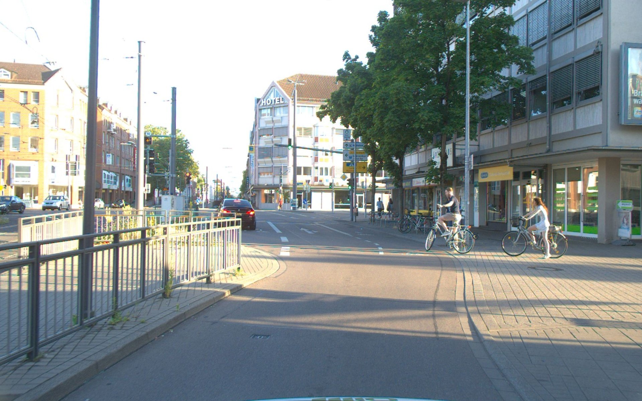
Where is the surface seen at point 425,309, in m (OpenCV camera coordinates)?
(1.37, 1.48, 7.46)

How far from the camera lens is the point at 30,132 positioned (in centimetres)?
7737

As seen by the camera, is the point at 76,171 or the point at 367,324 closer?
the point at 367,324

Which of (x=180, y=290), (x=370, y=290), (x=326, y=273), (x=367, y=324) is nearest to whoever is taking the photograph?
(x=367, y=324)

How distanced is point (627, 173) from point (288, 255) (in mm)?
17442

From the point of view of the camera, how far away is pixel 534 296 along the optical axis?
8.60 m

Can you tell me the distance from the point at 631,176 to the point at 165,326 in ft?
77.5

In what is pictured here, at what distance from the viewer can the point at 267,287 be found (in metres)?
8.77

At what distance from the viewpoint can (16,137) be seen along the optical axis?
252ft

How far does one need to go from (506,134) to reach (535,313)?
21496mm

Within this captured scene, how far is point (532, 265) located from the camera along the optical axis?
43.1 feet

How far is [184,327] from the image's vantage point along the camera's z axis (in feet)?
20.3

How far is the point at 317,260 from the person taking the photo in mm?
13111

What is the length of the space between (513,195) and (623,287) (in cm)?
1702

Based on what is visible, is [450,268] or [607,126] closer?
[450,268]

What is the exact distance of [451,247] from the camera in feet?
54.0

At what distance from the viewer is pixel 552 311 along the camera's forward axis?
7.48m

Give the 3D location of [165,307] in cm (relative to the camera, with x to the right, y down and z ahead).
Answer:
(-201, 132, 675)

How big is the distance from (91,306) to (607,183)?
19008mm

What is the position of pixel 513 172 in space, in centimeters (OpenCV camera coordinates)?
(810, -100, 2340)

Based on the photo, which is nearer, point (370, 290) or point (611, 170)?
point (370, 290)

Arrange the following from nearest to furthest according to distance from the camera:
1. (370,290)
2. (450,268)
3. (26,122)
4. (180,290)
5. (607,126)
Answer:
1. (180,290)
2. (370,290)
3. (450,268)
4. (607,126)
5. (26,122)

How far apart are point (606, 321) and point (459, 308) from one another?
6.08 ft
